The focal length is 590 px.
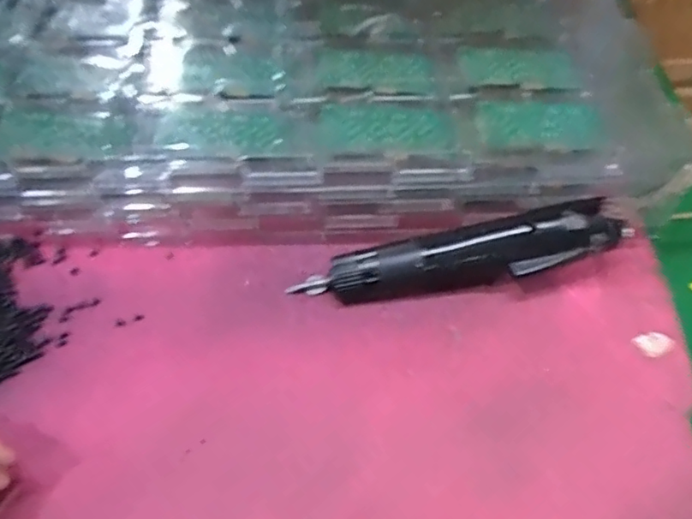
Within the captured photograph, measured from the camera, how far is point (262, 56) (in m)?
0.484

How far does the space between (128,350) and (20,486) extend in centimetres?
9.9

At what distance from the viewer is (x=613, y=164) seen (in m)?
0.398

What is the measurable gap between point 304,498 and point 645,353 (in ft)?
0.790

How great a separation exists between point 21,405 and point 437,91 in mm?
360

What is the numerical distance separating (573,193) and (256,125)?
9.16 inches

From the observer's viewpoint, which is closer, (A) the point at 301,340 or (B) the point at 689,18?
(A) the point at 301,340

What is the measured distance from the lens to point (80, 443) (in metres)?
0.356

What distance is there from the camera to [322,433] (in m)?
0.370

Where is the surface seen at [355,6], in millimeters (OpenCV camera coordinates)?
(8, -217, 503)

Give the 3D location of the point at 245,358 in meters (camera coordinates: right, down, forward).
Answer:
(-0.067, 0.066, 0.391)

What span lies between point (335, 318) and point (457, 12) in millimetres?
296

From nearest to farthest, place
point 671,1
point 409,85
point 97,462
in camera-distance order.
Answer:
point 97,462 < point 409,85 < point 671,1

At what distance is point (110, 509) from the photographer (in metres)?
0.339

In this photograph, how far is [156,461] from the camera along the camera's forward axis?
35.4 cm

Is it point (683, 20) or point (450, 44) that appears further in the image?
point (683, 20)

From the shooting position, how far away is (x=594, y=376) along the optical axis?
38.3cm

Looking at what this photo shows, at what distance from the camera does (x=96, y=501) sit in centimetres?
34.0

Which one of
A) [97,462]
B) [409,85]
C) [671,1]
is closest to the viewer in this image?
[97,462]

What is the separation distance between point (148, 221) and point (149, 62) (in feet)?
0.516

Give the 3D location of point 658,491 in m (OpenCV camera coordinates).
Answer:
(0.180, 0.134, 0.338)

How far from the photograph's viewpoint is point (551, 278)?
1.383 ft

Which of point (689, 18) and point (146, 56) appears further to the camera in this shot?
point (689, 18)
